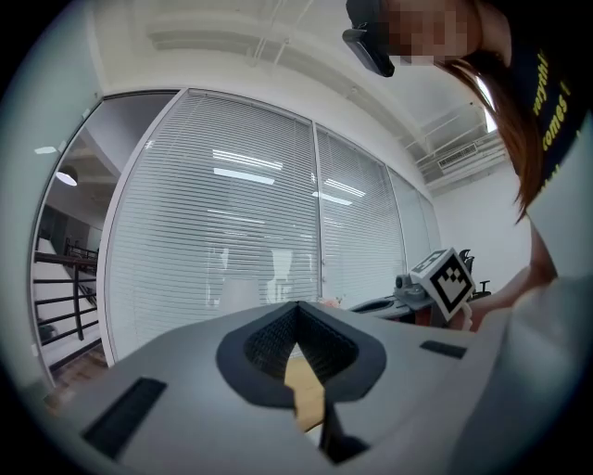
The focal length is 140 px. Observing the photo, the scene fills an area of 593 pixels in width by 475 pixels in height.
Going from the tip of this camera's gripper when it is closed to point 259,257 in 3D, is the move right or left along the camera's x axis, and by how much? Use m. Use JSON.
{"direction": "left", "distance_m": 0.181}

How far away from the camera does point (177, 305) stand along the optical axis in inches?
17.31

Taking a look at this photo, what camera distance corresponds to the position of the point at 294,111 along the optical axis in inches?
35.86

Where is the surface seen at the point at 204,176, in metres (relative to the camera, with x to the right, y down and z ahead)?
(-0.457, -0.289, 0.585)

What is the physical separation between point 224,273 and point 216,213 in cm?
27.0

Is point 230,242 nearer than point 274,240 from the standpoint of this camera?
Yes

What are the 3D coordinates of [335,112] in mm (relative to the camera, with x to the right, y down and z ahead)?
(444, -1411, 1271)

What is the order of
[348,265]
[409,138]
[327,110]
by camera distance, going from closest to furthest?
1. [348,265]
2. [327,110]
3. [409,138]

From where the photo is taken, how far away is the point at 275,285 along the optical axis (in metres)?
0.635

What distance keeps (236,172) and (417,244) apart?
6.681ft

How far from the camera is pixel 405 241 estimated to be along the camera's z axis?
4.155ft

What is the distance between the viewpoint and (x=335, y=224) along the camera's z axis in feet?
2.819

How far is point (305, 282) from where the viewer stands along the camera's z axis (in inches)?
27.46

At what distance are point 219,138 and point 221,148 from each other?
0.084m

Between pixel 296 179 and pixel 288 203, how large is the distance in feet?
0.576

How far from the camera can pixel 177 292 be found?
45.2 cm

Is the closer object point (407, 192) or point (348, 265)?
point (348, 265)

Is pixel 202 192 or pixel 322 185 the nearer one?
pixel 202 192

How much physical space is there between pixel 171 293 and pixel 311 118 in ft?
4.926

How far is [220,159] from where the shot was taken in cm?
63.6

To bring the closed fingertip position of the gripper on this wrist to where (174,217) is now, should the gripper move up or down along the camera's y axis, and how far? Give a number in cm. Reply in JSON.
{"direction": "up", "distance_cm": 13.2}

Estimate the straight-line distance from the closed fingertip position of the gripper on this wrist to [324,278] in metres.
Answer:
0.665

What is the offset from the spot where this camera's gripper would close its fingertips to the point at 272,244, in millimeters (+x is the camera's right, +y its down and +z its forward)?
(-126, -10, 560)

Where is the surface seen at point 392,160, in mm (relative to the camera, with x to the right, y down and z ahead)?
(1358, -1065, 1633)

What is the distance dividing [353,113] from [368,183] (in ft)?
4.129

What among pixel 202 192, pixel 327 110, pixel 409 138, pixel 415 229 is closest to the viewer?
pixel 202 192

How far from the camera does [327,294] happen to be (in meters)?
0.724
